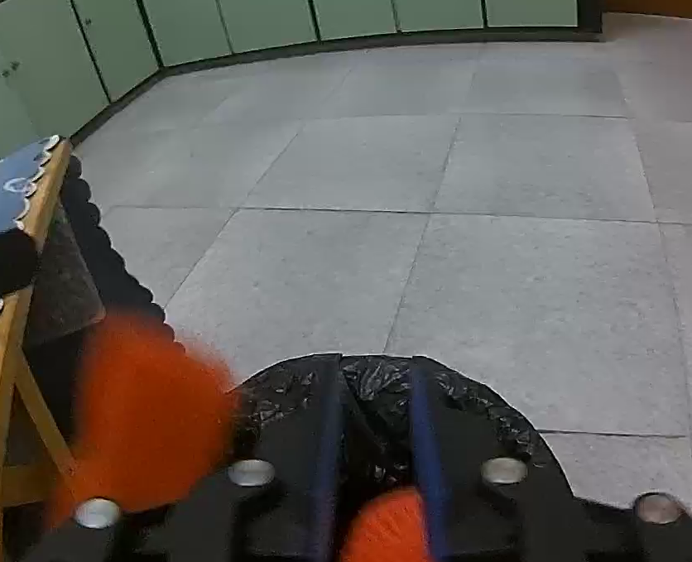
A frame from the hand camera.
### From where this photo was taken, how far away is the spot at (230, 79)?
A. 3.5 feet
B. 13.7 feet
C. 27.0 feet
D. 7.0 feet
D.

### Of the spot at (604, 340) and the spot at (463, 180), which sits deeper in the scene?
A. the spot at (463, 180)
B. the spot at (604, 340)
A.

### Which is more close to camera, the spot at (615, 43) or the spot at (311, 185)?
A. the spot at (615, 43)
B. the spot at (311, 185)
B.

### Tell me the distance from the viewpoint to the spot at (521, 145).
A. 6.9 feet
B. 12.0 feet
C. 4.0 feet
C.

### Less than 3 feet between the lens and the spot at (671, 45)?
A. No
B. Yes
A.

